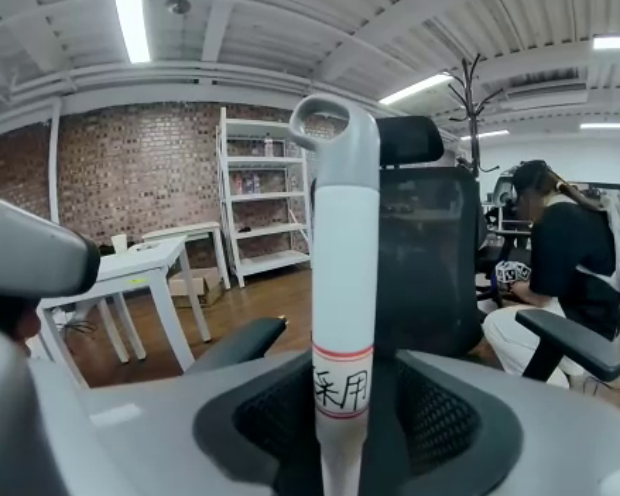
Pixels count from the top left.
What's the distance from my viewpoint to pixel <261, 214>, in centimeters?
The depth of pixel <261, 214> is 301.5 cm.
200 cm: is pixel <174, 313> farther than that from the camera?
no
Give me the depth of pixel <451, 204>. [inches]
Along the camera's viewing axis, pixel <451, 204> is 20.2 in out.
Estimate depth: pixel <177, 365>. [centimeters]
From where the picture was taken, pixel <177, 365> is about 122.7 cm away.
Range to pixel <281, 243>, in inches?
Measured from the camera, pixel <281, 243> is 125.5 in away.
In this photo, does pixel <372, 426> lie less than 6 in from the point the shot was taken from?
no
